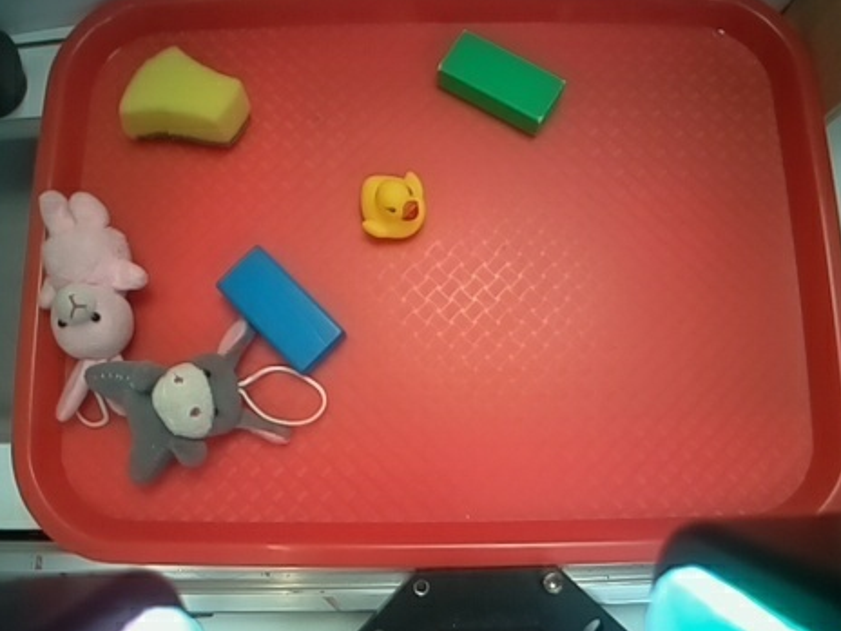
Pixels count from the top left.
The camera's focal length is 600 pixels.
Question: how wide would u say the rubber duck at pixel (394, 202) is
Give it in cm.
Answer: The rubber duck at pixel (394, 202): about 3 cm.

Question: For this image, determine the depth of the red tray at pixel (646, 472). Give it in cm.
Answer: The camera is 28 cm from the red tray at pixel (646, 472).

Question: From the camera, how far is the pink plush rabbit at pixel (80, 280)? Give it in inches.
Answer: Maybe 10 in.

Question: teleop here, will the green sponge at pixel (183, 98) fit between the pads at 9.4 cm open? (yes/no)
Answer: yes

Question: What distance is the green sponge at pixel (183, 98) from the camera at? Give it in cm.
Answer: I'd say 28 cm.

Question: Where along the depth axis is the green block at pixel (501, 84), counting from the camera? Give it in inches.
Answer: It's 12 in away.

